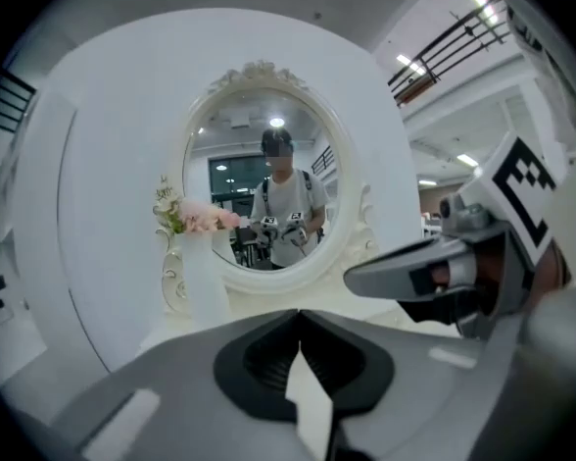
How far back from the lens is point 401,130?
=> 49.7 centimeters
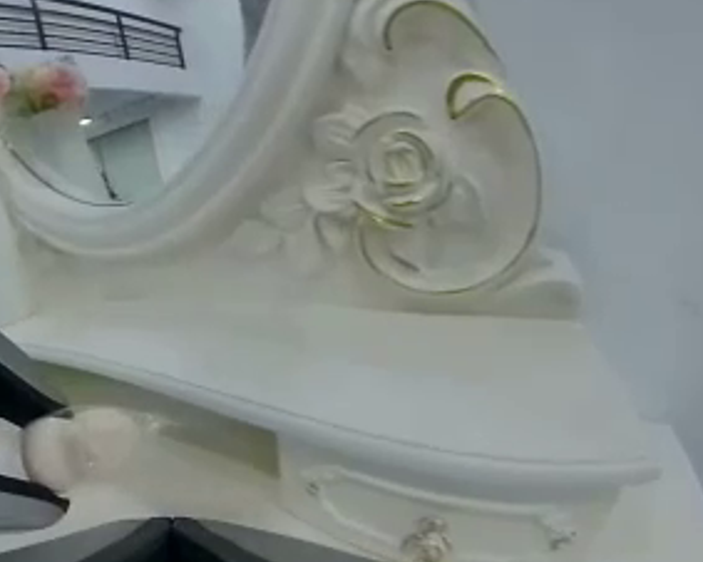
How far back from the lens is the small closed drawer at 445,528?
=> 16.8 centimeters
